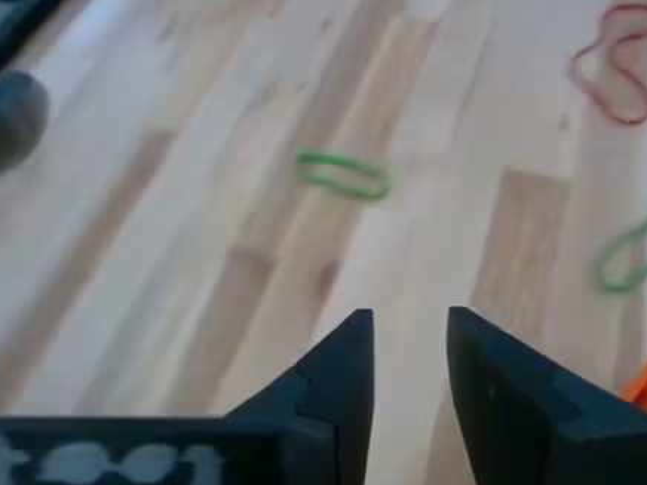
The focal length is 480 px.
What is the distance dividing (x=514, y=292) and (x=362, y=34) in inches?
10.68

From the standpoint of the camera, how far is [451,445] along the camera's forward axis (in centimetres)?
26.1

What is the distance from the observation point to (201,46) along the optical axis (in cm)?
46.3

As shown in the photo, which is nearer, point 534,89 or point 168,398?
point 168,398

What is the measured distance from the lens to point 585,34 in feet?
1.248

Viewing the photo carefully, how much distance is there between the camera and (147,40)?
48.2 cm

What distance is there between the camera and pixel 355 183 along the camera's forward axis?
0.357 metres

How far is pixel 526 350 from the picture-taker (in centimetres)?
7.9

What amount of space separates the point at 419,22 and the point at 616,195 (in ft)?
0.757

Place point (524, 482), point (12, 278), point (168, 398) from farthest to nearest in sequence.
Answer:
1. point (12, 278)
2. point (168, 398)
3. point (524, 482)

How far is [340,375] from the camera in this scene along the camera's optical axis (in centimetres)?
7.2

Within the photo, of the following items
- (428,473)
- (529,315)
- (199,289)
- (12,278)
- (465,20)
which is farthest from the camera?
(465,20)

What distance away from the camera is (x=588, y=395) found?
63mm

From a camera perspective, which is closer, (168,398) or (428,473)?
(428,473)

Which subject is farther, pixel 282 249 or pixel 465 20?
pixel 465 20

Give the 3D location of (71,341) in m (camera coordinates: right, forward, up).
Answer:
(-0.170, 0.342, -0.068)

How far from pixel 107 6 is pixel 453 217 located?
1.417ft

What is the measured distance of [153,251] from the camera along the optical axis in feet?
1.195

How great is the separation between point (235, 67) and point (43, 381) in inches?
11.47

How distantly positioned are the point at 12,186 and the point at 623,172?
479 millimetres

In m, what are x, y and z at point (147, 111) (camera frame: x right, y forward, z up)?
(-0.152, 0.435, 0.114)

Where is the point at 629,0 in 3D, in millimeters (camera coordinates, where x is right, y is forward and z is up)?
(265, 389, 210)

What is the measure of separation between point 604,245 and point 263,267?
0.228m
